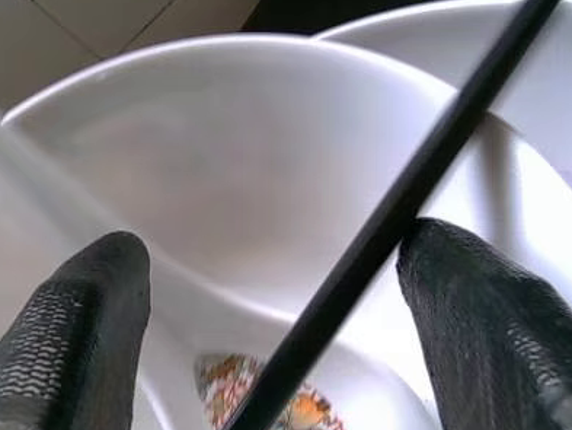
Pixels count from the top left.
depth at the surface at (66, 50): 262 millimetres
the surface at (469, 375) depth from viewpoint: 80 millimetres
foreground pick, the surface at (265, 379) vs the surface at (456, 344): The surface at (456, 344)
depth at the surface at (191, 139): 145 millimetres
sensor-to-surface at (424, 99) distance: 121 millimetres
the surface at (540, 299) depth value: 73 millimetres
estimated 3D distance, the surface at (540, 299) to the surface at (265, 379): 58 millimetres
